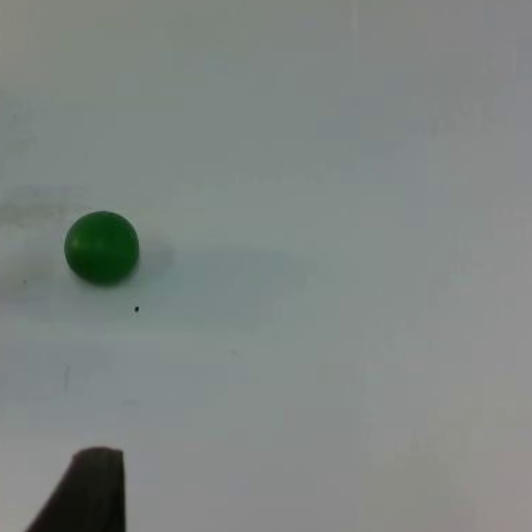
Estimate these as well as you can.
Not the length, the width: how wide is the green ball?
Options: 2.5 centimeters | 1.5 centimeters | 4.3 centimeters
4.3 centimeters
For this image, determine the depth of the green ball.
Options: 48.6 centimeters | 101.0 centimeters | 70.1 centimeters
48.6 centimeters
